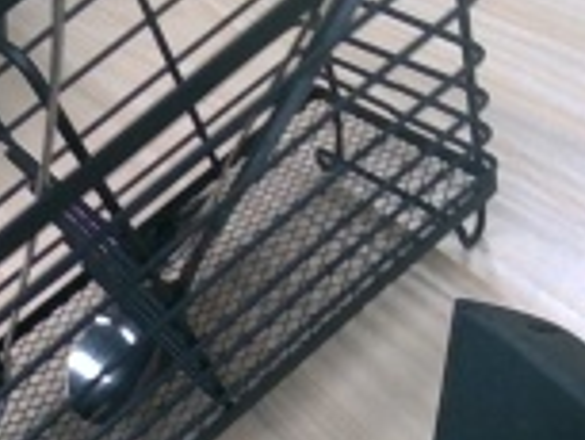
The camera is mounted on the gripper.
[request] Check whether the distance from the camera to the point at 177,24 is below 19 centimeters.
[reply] no
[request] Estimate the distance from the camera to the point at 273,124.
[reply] approximately 21.3 centimeters
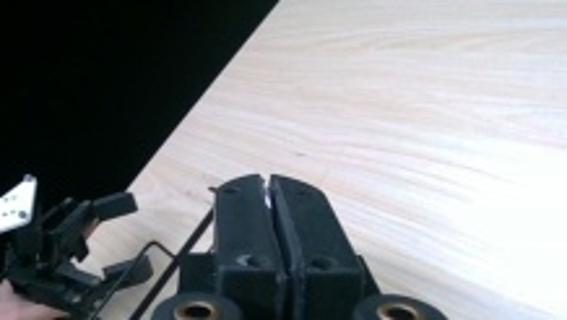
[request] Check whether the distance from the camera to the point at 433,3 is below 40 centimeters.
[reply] no
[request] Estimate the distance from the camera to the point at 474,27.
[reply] approximately 53.3 centimeters
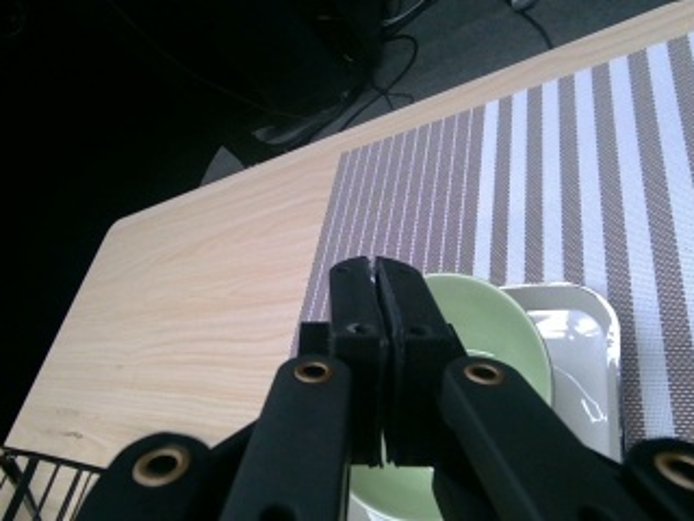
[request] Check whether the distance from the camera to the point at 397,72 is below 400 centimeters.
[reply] yes
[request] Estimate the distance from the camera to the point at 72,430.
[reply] approximately 52.9 centimeters
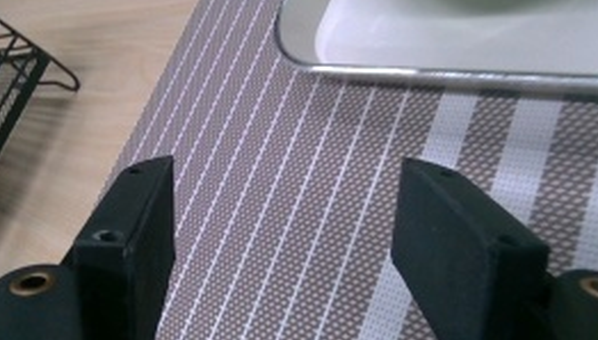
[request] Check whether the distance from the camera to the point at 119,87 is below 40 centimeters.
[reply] yes
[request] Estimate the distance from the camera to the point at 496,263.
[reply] approximately 7.1 centimeters
